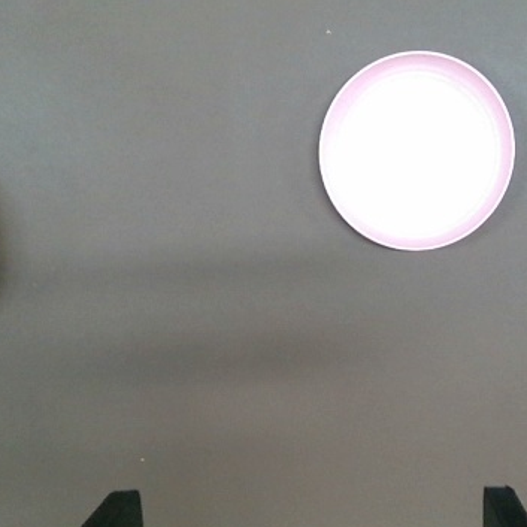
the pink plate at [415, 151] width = 19.6 centimetres
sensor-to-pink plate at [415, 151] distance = 59.4 centimetres
